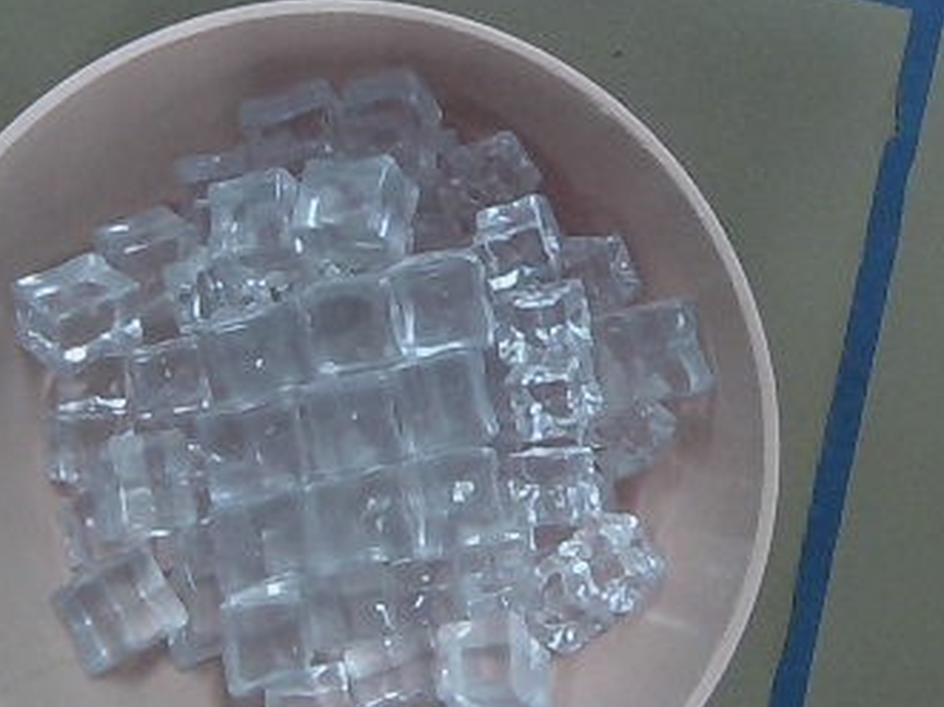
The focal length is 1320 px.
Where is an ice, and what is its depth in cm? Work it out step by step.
Location: (121, 608)
Endpoints: (69, 633), (166, 585)
Size in pixels = √((166 − 69)² + (633 − 585)²) = 108 px
Real size ≈ 2.6 cm
Distance from the camera = focal length × real size ÷ size in pixels = 1320 × 2.6 ÷ 108 = 31.8 cm
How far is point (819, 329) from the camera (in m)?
0.395
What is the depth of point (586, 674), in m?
0.338
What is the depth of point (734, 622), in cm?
29.4
